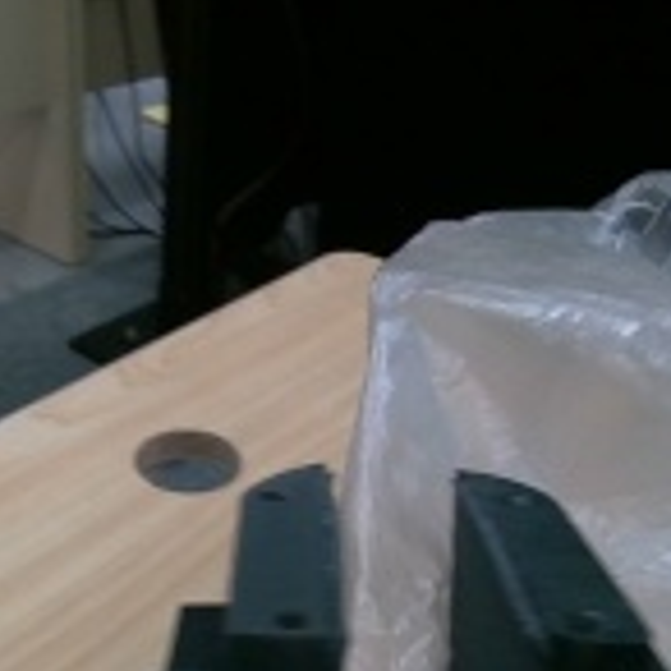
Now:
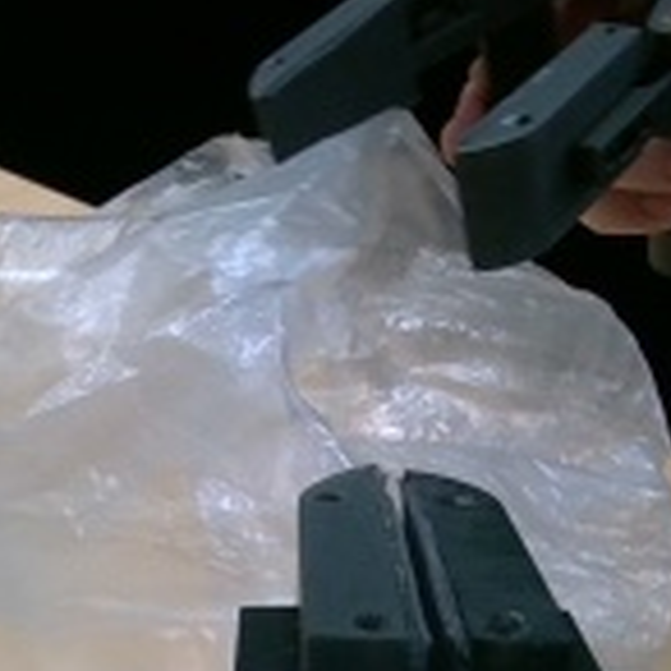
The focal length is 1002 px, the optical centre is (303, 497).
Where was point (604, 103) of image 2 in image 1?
moved
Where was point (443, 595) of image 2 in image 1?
on the gripper
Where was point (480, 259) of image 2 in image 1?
moved
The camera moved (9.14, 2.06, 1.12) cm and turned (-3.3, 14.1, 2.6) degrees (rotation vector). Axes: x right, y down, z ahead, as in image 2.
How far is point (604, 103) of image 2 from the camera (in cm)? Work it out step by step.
Same point in image 1: it moved, so can't triangulate
Estimated depth ≈ 16.2 cm
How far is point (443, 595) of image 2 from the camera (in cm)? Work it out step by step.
Same point in image 1: it moves with the camera, so can't triangulate
Estimated depth ≈ 8.7 cm
